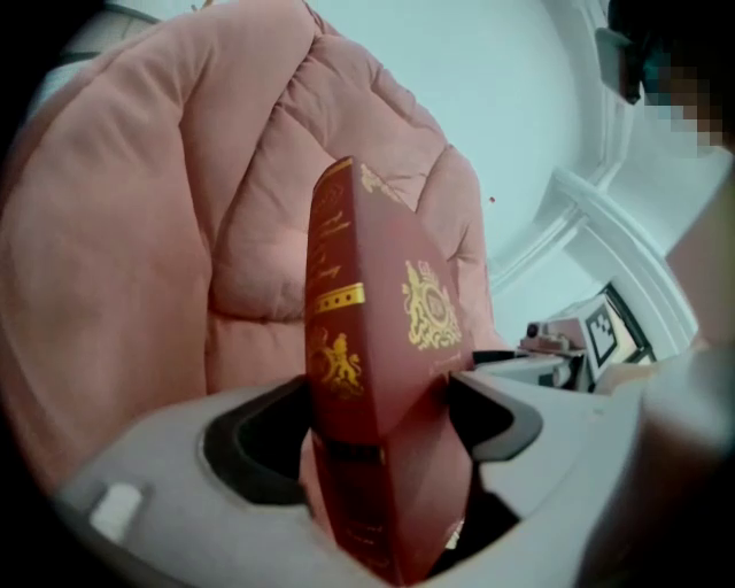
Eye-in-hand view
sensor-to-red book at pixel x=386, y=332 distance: 7.3 centimeters.
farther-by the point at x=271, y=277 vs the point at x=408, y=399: 14.1 centimeters.
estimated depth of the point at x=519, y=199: 125.2 centimeters.
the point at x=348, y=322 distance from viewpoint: 7.0 centimeters.
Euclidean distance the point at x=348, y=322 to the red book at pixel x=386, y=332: 1.7 centimeters.
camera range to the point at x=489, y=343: 28.3 centimeters.
